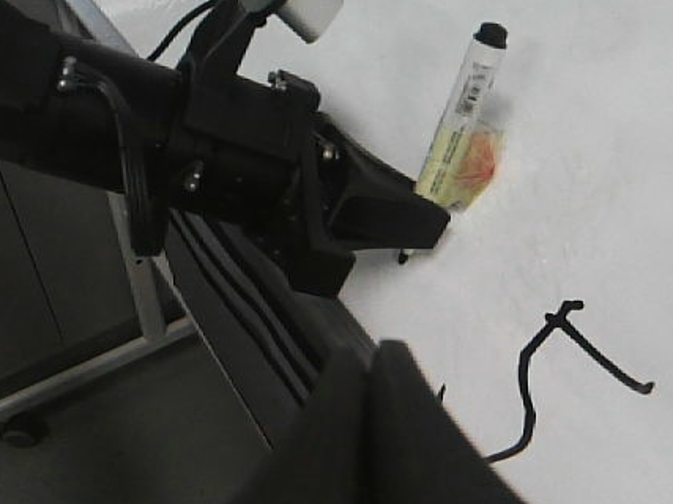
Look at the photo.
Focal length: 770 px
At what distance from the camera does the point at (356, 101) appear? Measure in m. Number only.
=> 0.43
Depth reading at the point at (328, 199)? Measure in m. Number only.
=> 0.33
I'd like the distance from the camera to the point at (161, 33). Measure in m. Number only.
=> 0.56
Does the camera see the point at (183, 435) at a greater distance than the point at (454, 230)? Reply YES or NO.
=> YES.
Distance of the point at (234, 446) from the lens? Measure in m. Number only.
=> 1.35
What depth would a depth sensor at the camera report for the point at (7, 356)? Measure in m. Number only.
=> 1.30
